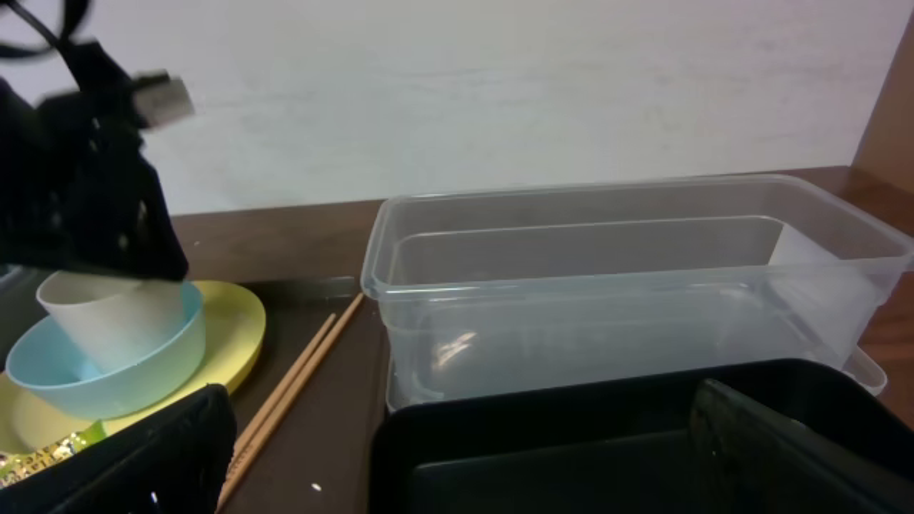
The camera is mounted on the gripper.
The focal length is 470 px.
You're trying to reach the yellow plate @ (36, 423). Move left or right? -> left
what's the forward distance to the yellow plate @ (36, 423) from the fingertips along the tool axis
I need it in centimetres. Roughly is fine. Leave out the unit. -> 16
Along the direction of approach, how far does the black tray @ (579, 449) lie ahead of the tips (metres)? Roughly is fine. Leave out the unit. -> 0.12
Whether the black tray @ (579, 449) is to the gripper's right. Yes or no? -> yes
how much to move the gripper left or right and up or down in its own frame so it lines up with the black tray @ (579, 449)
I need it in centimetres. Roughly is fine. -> right 7, down 14
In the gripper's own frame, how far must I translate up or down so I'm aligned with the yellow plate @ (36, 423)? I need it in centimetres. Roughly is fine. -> down 16
